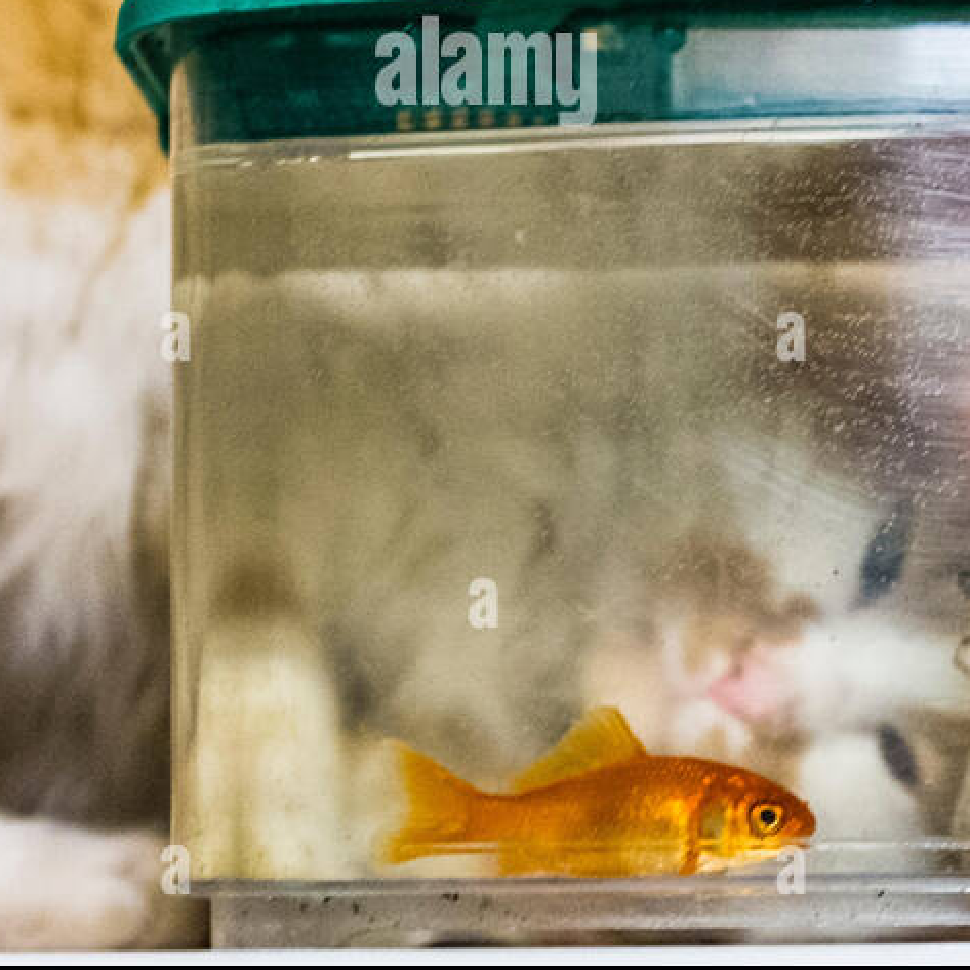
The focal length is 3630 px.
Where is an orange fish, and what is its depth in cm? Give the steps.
Position in the image: (599, 809)
Endpoints: (407, 809), (813, 819)
Apparent size = √((813 - 407)² + (819 - 809)²) = 406 px
True size ≈ 7.2 cm
Distance = focal length · true size / apparent size = 3630 · 7.2 / 406 = 64.4 cm
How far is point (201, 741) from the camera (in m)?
0.680
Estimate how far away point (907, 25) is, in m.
0.657
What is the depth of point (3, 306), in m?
0.868
